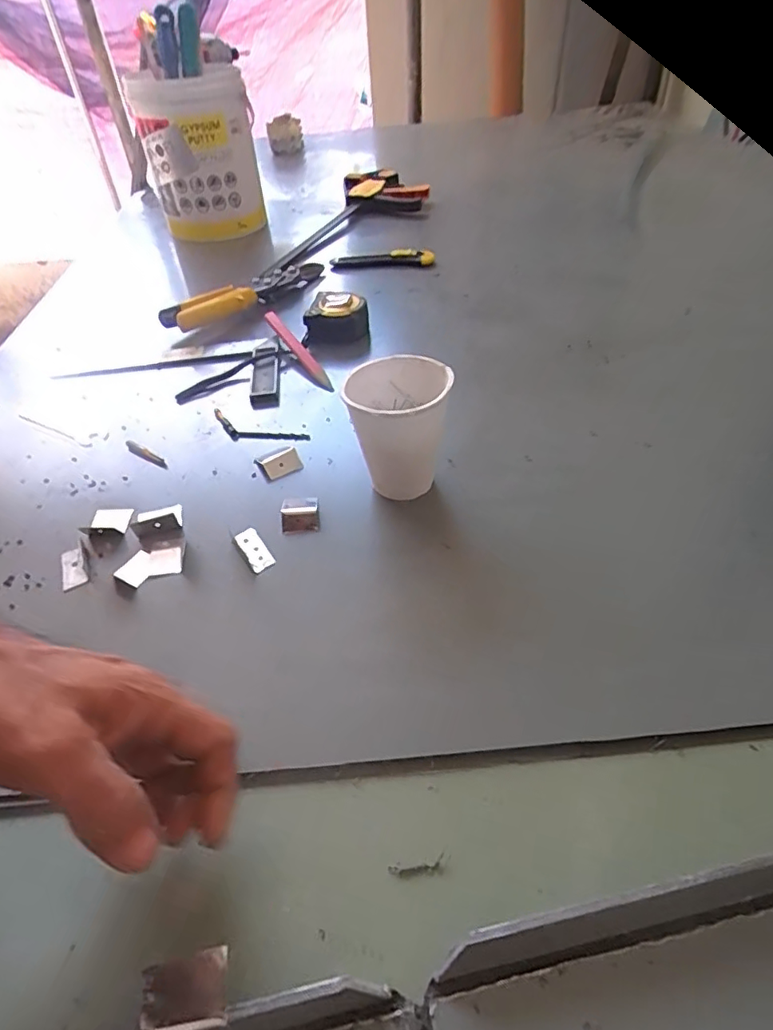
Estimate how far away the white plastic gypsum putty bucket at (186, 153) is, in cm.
87.5
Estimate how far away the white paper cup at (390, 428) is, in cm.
40.3
